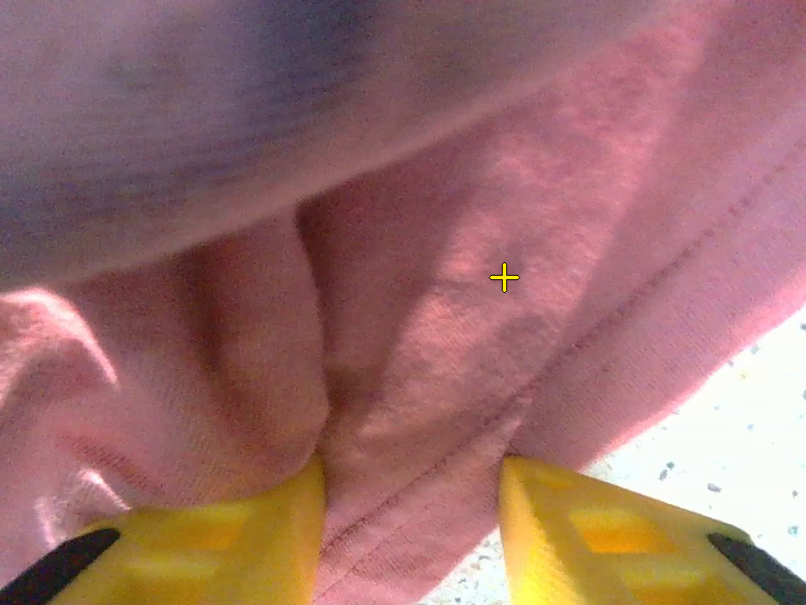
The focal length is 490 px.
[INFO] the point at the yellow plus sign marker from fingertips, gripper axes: 2 centimetres to the right, 4 centimetres up, 1 centimetre forward
